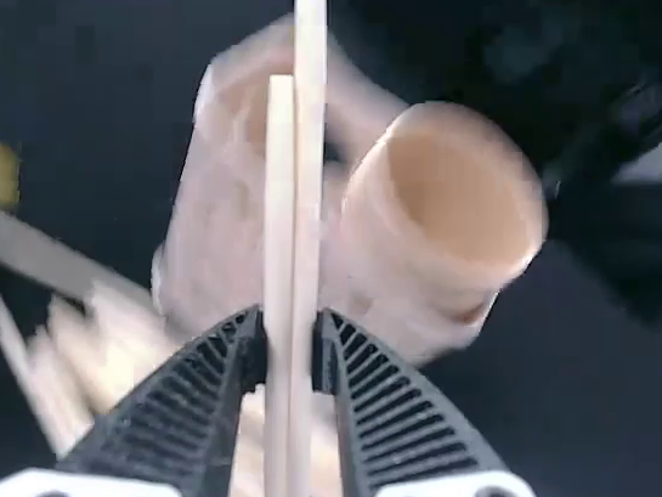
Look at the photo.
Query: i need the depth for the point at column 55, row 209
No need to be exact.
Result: 32 centimetres.
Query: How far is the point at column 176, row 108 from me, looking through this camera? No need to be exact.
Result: 39 centimetres.
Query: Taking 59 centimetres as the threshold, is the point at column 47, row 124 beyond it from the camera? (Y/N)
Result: N.
